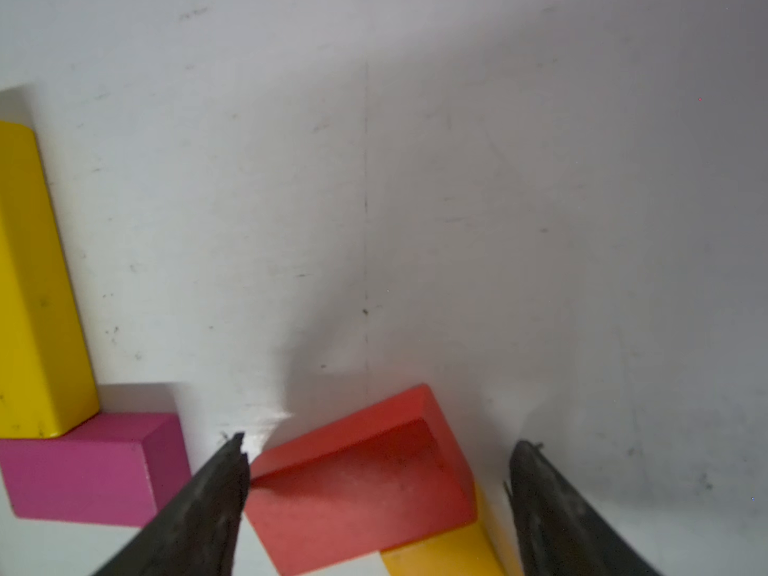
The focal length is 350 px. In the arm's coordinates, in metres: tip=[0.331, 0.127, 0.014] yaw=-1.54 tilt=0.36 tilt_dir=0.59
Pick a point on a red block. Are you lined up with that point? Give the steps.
Red block: pixel (354, 486)
Spot straight below the gripper: (385, 464)
Gap right in the image: about -0.007 m
Gap up in the image: about -0.003 m
Image right, in the arm's axes = (cos(yaw), sin(yaw)) = (cos(-1.54), sin(-1.54)) = (0.031, -1.000)
Image up, in the arm's axes = (-sin(yaw), cos(yaw)) = (1.000, 0.031)
Move = gap right * image right + gap up * image up = -0.007 * (0.031, -1.000) + (-0.003) * (1.000, 0.031) = (-0.003, 0.007) m
Goal = tip + move = (0.331, 0.127) + (-0.003, 0.007) = (0.328, 0.134) m
Distance to move = sqrt((-0.003)^2 + 0.007^2) = 0.008 m
Lined up (within 0.02 m)? 0.008 < 0.02, so yes
